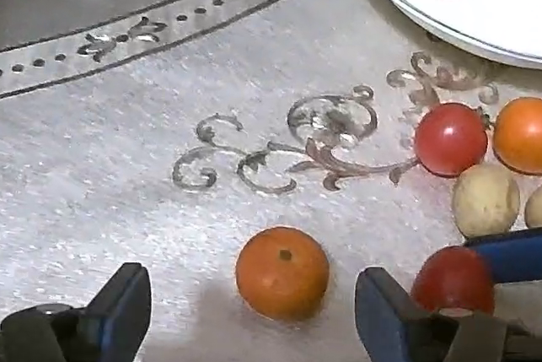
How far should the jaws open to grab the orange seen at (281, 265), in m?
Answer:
I'd put it at 0.030 metres.
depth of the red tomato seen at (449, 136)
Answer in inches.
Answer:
Maybe 9.2 inches.
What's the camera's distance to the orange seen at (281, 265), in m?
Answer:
Close to 0.195 metres.
